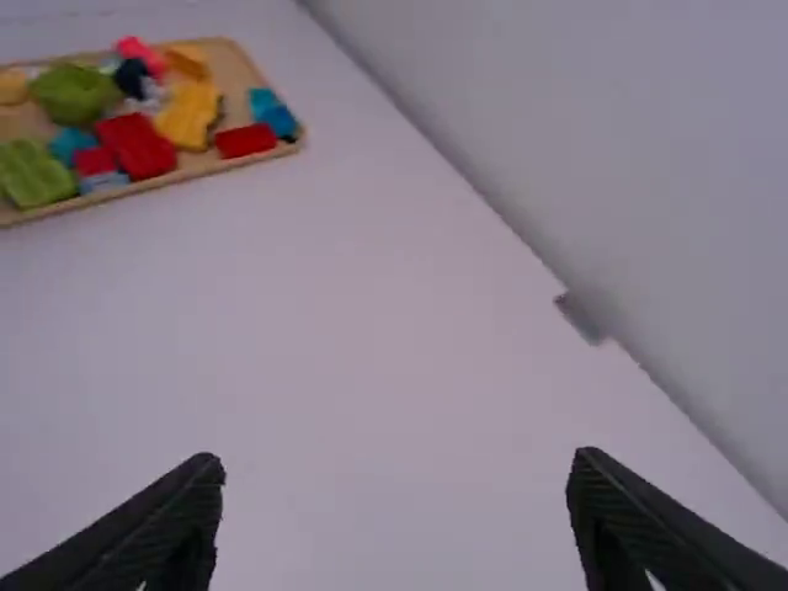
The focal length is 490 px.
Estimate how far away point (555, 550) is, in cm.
37.8
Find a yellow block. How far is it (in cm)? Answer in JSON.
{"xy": [185, 122], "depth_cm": 55.6}
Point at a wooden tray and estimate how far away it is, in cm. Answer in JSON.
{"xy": [237, 74], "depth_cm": 66.5}
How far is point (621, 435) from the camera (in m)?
0.449
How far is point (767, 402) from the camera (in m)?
0.426
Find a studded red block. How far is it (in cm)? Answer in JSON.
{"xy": [143, 153], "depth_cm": 51.5}
